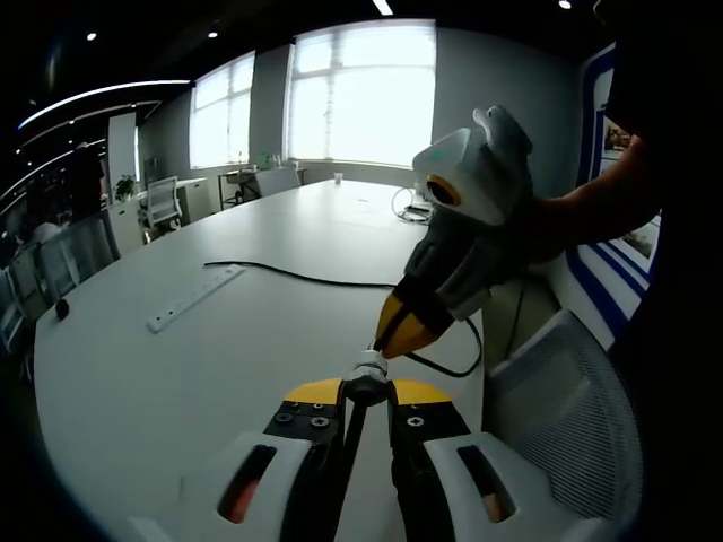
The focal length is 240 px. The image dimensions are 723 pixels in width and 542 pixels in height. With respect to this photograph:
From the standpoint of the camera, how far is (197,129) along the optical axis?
9.474 feet

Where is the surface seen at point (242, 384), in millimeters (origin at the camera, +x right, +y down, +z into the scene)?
(-174, 157, 280)

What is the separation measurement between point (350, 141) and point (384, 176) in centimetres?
55.5

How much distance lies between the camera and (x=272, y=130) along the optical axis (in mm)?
2445

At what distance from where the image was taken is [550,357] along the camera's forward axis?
8.72 inches

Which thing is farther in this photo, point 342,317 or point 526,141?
point 342,317

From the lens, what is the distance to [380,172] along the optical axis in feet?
7.56

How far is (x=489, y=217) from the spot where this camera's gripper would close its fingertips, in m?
0.12

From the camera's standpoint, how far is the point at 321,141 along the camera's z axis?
2.40 meters

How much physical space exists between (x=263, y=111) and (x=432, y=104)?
6.817 ft

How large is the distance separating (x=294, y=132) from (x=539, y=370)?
10.091 feet

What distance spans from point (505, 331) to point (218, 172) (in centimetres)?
426.8

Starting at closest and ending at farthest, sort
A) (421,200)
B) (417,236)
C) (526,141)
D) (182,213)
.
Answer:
(526,141), (417,236), (421,200), (182,213)

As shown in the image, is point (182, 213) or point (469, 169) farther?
point (182, 213)

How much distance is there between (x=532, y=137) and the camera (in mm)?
1484

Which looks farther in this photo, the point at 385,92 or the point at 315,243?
the point at 385,92

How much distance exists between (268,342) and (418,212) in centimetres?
96.6

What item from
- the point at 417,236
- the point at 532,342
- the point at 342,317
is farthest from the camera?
the point at 417,236

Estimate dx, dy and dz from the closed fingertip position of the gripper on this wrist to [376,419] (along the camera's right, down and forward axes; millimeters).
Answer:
(11, 124, 144)

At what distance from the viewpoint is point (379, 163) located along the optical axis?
2286mm

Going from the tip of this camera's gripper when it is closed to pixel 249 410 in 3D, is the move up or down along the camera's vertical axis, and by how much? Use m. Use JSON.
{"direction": "down", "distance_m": 0.119}

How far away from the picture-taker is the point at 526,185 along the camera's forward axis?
12.0 cm

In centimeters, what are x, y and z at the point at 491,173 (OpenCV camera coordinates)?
(7.2, -5.7, 11.4)

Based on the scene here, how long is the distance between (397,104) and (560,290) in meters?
2.42

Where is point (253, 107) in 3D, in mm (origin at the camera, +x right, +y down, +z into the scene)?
(-1496, -2221, 2373)

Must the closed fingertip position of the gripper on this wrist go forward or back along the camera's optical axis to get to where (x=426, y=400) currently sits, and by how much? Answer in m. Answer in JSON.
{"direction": "back", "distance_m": 0.029}

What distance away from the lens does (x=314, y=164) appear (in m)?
2.51
